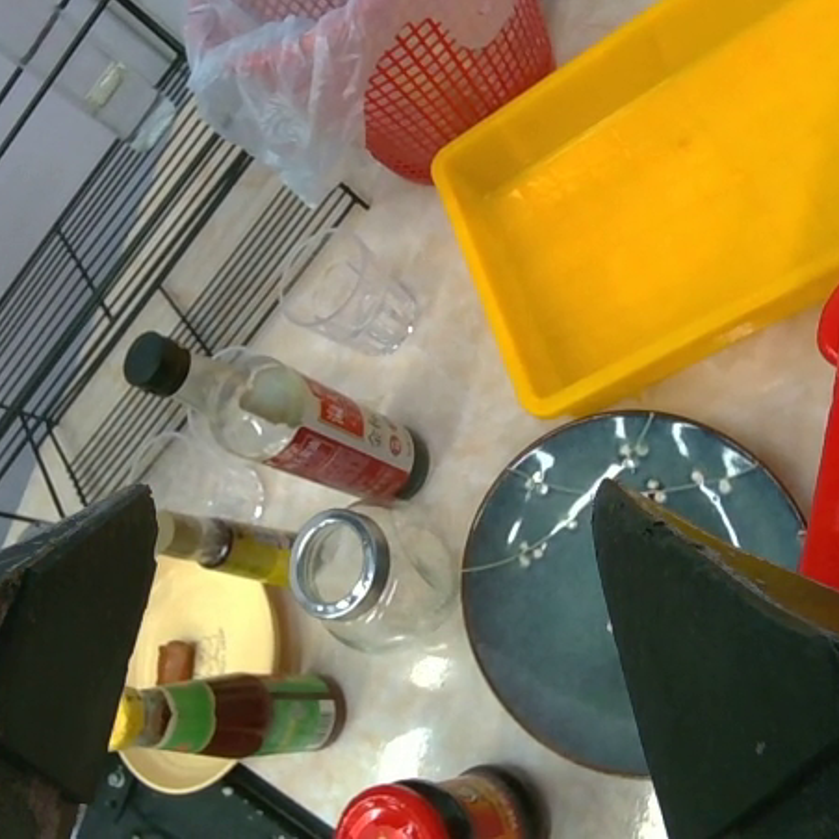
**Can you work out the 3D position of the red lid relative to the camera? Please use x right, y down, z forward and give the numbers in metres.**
(-0.003, 0.199, 0.347)

